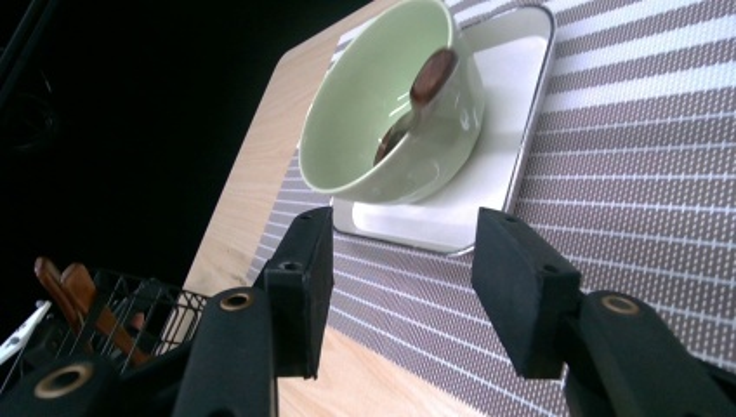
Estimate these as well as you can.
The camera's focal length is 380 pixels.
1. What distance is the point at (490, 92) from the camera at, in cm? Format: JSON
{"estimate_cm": 23.2}
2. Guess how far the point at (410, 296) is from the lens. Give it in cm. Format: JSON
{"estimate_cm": 22.3}
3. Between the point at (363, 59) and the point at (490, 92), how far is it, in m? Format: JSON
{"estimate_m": 0.087}
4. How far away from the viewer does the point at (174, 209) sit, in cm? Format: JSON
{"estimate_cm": 108.9}
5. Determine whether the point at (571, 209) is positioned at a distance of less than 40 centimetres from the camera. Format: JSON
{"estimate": true}
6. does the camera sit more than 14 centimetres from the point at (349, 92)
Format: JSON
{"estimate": true}
